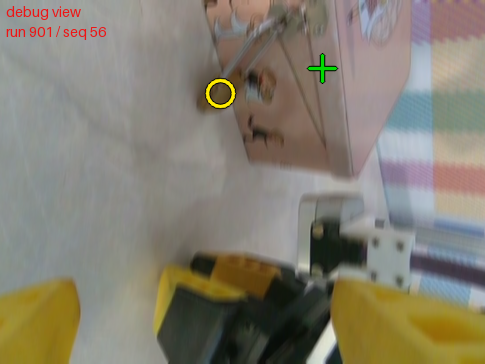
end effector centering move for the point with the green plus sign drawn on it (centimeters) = right: 7 / up: 4
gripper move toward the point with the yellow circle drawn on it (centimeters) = right: 1 / up: 2 / forward: 15
